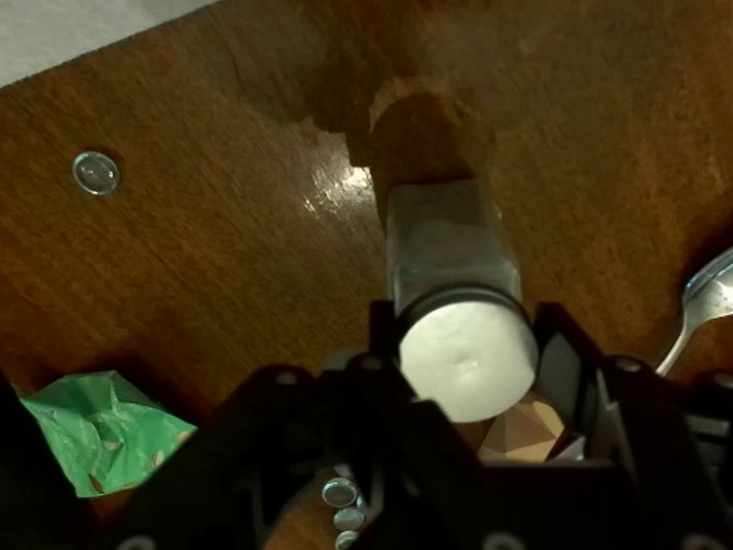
Tell me the distance between the surface at (705, 354) and the surface at (592, 56). Report lengths in inches. 7 inches
Along the viewing direction, how far away is the surface at (466, 252) in inches? 7 inches
Tell which is farther away: the surface at (705, 354) or the wooden table at (234, 252). the surface at (705, 354)
